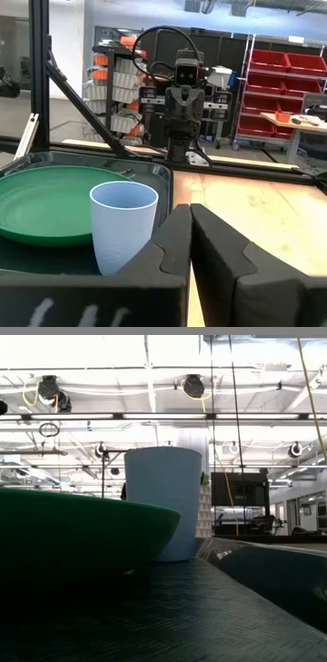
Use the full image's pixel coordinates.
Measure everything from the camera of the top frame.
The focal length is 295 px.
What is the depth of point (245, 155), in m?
3.608
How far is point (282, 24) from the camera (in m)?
4.519
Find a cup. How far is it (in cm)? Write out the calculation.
Location: (123, 225)
Opposite edges: (91, 229), (153, 225)
Size in pixels = √((153 - 91)² + (229 - 225)²) = 62 px
Actual size ≈ 7.1 cm
Distance from the camera = focal length · actual size / size in pixels = 295 · 7.1 / 62 = 33.8 cm
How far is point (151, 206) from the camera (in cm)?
32.0
